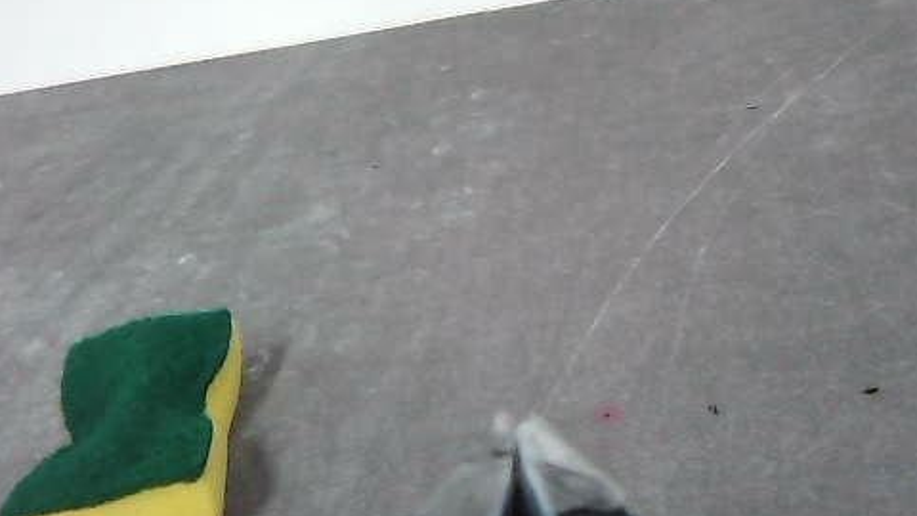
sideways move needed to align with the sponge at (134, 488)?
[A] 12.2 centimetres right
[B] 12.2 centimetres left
B
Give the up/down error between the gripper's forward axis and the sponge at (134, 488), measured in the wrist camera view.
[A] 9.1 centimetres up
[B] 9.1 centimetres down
B
